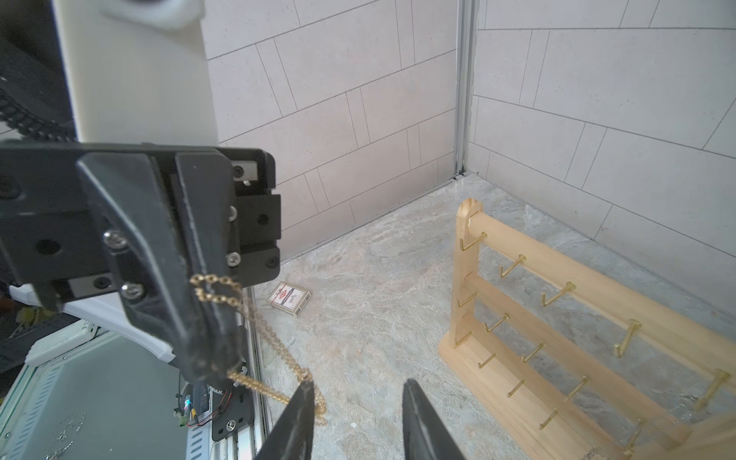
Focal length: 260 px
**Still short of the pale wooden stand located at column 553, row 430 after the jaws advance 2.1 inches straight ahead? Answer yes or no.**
Yes

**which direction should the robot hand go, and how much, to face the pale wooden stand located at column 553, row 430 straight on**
Right: 9.2 inches, down: 9.3 inches

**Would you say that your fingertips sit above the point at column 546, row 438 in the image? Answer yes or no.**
Yes

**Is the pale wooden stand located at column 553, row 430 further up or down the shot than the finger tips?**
Down

